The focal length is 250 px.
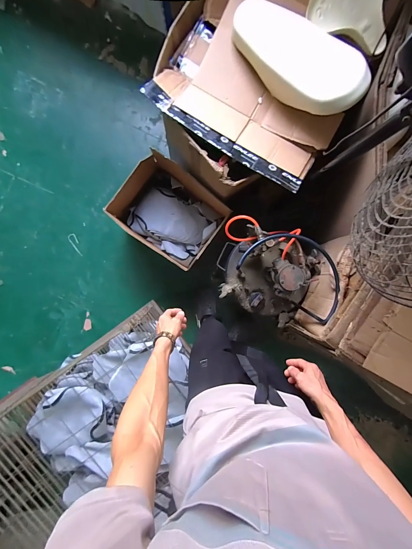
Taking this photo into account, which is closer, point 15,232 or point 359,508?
point 359,508

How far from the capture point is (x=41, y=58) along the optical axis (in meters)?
1.344

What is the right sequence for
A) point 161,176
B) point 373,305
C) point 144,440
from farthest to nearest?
1. point 161,176
2. point 373,305
3. point 144,440

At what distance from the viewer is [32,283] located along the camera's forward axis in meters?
1.335

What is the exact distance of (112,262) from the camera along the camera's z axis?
135.8 centimetres

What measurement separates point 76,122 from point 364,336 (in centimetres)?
166.1

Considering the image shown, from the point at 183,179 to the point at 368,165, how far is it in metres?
0.764

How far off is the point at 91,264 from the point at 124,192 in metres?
0.494

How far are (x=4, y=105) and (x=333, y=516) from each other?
196.8 cm

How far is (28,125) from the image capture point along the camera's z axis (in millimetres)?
1329

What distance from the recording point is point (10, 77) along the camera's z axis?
4.308 ft

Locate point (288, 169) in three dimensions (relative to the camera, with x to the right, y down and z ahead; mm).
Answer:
(279, -354, 821)

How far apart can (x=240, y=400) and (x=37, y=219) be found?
4.603 feet

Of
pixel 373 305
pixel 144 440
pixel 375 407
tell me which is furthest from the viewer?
pixel 375 407

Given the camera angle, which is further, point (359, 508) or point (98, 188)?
point (98, 188)

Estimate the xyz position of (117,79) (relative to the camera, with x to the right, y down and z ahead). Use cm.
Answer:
(-47.8, -105.6, 132.4)

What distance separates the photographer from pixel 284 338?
1352 mm

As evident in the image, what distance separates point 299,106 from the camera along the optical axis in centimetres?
78.9

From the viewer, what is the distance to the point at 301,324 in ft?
3.056

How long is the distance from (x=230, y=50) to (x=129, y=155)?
30.21 inches

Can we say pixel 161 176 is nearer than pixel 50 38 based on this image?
Yes

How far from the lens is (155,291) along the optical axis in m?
1.424

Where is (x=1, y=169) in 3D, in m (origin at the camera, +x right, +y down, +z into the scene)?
(-1.084, -0.558, 1.317)
